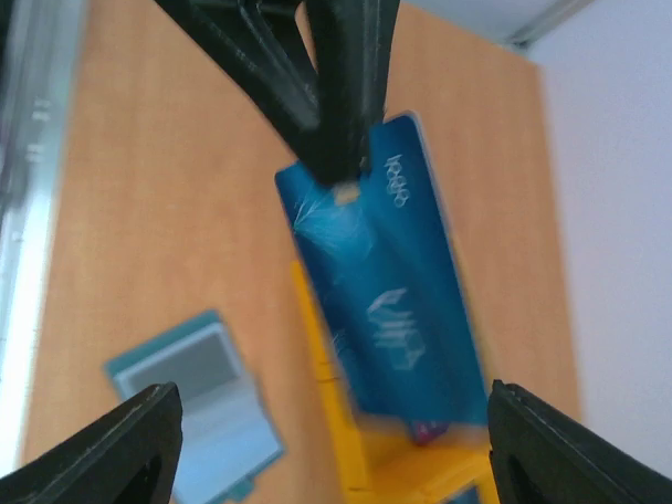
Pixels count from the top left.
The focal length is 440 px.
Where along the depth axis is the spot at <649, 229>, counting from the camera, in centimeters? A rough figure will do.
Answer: 60 centimeters
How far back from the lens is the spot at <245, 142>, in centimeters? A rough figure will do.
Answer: 47 centimeters
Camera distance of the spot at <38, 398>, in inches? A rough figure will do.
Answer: 13 inches
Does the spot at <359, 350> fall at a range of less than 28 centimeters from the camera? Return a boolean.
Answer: true
